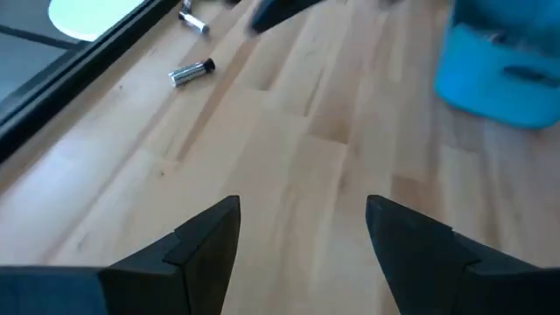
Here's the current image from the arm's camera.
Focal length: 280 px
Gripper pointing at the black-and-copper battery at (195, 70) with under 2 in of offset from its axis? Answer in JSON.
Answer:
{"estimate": false}
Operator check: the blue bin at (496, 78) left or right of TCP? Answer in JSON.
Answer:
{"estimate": "right"}
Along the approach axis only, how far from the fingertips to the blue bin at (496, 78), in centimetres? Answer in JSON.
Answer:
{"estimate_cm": 16.5}
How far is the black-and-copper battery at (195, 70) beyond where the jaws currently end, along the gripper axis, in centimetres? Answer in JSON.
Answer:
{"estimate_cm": 22.5}
